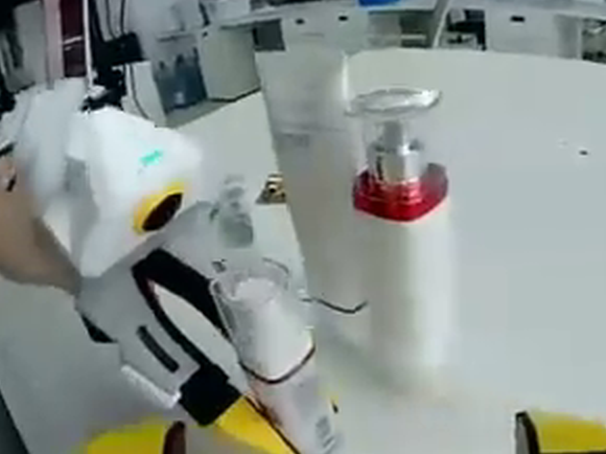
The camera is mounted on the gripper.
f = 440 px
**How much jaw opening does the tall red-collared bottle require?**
approximately 4.6 centimeters

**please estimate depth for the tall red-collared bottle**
approximately 19.5 centimeters

